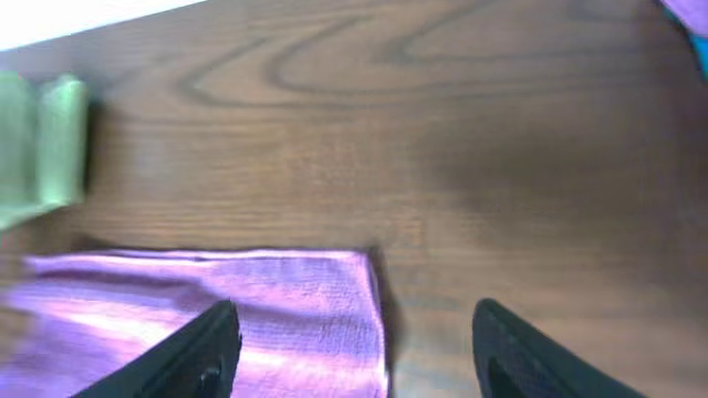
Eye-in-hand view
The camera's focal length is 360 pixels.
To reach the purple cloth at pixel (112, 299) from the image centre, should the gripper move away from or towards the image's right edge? Away from.
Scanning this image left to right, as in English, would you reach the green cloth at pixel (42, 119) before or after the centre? Before.
